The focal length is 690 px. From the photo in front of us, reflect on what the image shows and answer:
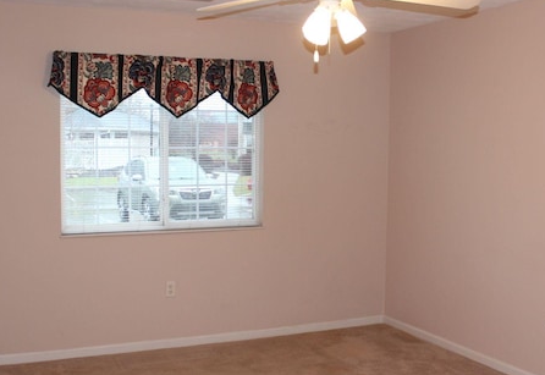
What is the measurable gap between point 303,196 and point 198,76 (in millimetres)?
1230

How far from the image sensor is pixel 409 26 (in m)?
5.22

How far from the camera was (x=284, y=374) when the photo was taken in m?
4.46

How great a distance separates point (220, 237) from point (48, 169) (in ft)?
4.33

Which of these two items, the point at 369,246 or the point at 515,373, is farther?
the point at 369,246

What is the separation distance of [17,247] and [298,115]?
2.23 m

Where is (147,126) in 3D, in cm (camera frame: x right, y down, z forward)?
(-89, -43, 492)

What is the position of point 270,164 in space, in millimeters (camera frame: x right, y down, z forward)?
(-14, -175, 5230)

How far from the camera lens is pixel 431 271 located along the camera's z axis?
5.19 meters

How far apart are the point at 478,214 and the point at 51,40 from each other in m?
3.08

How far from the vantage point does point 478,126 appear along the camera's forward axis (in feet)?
15.5

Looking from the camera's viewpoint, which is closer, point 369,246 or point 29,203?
point 29,203

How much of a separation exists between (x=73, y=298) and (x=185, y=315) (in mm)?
809

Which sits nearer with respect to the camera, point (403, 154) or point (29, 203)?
point (29, 203)

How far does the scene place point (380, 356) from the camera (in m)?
4.85

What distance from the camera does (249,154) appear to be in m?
5.26

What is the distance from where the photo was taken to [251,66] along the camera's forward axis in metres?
5.08

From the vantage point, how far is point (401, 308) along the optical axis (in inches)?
218

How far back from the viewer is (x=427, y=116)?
17.1 ft

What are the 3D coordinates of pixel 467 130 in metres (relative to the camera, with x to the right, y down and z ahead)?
(1.35, -0.40, 4.82)

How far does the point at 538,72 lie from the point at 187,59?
232 cm
